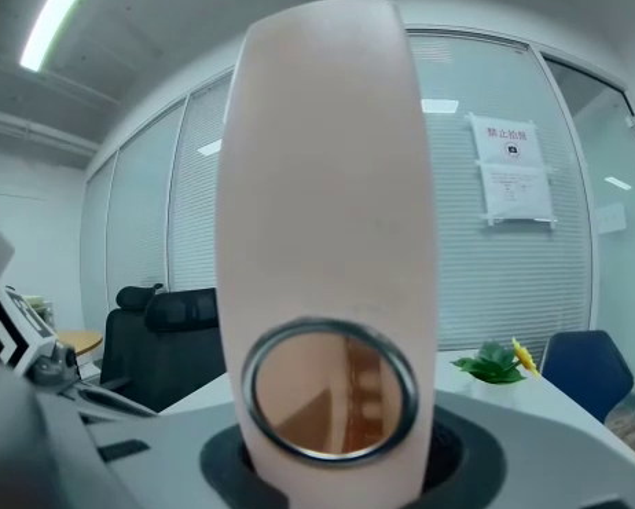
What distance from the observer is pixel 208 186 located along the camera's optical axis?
1083 millimetres

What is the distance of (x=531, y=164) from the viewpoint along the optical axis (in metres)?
0.56

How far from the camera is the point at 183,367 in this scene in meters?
0.73

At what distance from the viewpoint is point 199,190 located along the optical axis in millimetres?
1103

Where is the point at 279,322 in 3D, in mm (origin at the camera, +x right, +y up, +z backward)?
(-10, -17, -52)

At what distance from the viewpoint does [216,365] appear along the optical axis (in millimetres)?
772

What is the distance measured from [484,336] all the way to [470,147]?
0.78 m

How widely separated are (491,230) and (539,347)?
553 millimetres

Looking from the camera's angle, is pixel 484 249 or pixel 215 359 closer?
pixel 484 249

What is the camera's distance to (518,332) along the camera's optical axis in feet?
1.80

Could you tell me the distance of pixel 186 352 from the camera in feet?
2.50

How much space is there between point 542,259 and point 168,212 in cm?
192.4

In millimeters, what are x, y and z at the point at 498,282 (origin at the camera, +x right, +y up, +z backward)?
(687, -91, -606)

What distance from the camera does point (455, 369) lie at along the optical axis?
494 millimetres

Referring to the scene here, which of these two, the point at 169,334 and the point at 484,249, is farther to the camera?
the point at 169,334

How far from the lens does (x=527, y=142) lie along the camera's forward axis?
1.877 feet

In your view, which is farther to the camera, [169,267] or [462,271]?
[169,267]

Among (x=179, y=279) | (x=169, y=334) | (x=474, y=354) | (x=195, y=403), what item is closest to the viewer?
(x=195, y=403)

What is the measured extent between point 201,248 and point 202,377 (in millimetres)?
638

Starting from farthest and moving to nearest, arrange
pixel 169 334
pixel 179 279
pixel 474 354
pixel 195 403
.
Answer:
pixel 179 279 → pixel 169 334 → pixel 474 354 → pixel 195 403

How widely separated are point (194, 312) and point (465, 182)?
1.26 metres

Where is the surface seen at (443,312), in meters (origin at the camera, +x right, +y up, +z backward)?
(0.475, -0.217, -0.671)

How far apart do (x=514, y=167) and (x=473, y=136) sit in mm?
213
